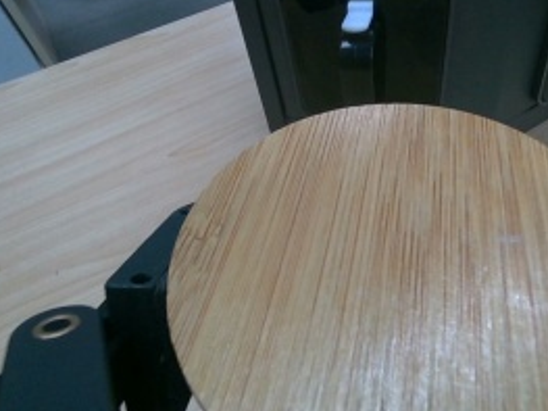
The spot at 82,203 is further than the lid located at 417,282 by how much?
It's 10.2 inches farther away.
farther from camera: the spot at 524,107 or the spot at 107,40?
the spot at 107,40
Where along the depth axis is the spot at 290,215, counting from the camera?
Roughly 3.0 inches from the viewpoint.
